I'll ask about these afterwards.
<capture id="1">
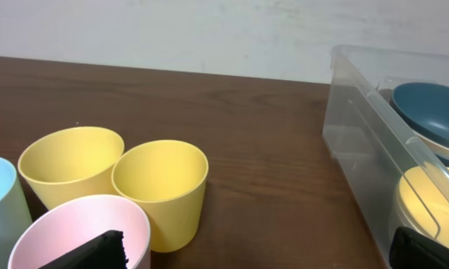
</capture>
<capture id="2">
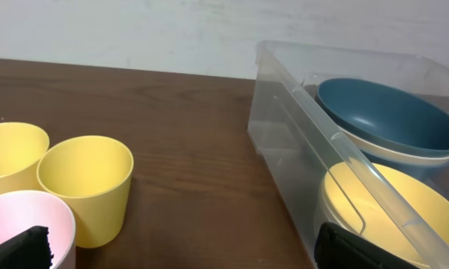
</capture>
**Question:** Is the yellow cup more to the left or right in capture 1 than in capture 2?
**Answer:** right

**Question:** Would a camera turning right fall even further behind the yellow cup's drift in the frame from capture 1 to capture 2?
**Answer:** yes

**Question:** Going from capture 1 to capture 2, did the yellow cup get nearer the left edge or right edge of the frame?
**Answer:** left edge

